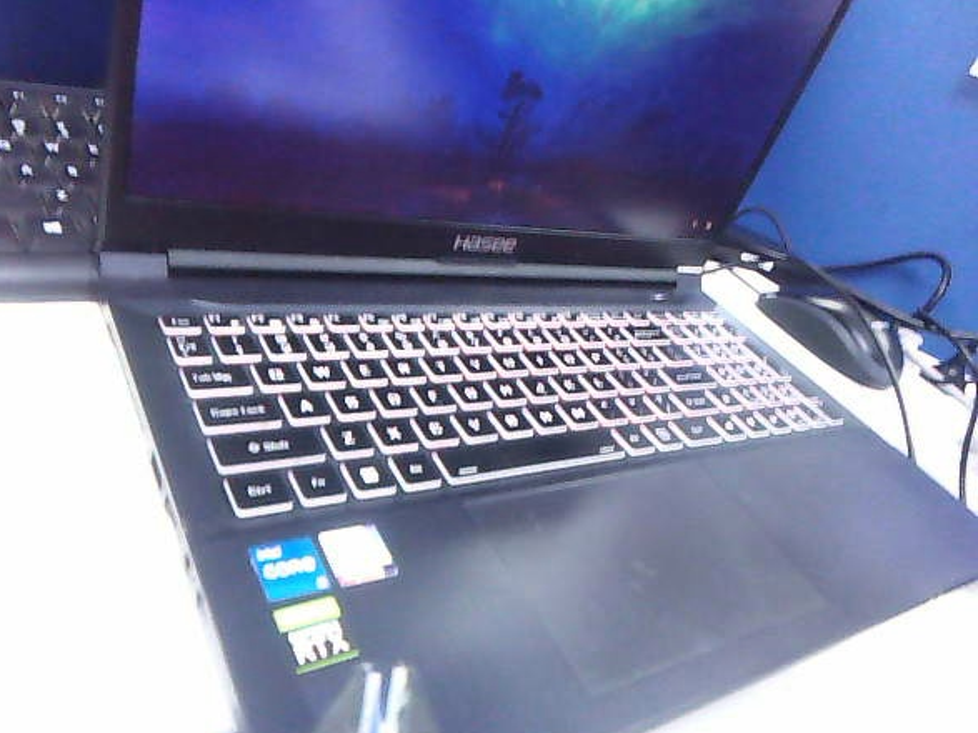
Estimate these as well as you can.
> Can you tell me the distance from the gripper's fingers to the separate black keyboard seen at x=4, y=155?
Looks like 0.333 m.
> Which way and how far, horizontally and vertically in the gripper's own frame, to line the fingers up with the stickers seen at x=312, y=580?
Move the gripper 0.033 m left and 0.077 m down.
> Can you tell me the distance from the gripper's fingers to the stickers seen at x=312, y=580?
Looks like 0.126 m.
